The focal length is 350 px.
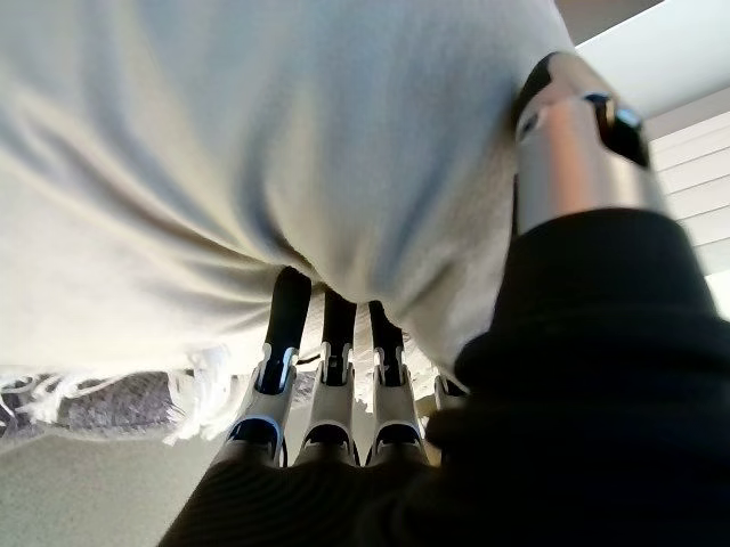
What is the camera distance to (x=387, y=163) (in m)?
0.086

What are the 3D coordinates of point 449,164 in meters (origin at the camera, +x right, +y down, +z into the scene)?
(0.023, -0.028, 0.086)

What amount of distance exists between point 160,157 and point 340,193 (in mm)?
47

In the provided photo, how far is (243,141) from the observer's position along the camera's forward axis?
0.086m

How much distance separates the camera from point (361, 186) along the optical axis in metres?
0.088

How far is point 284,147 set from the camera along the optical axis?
0.086 m

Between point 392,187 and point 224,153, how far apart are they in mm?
43

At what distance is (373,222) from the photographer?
90 mm

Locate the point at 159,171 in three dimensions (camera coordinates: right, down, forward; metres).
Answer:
(-0.052, -0.028, 0.091)

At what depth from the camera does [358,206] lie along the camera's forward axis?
89 millimetres

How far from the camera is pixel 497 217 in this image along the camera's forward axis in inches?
3.50

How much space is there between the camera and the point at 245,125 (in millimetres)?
84

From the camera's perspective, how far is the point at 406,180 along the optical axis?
3.42 inches

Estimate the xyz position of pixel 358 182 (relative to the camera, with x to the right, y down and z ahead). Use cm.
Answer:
(0.1, -2.4, 8.7)
